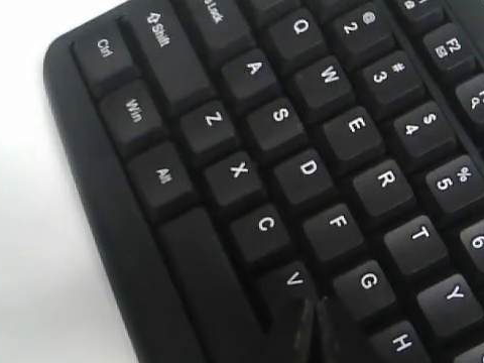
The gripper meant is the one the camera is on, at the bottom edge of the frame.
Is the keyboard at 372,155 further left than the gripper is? Nope.
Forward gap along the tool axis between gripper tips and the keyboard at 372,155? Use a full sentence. Ignoring sideways offset, the keyboard at 372,155 is ahead of the fingertips along the gripper's pointing direction by 4cm.
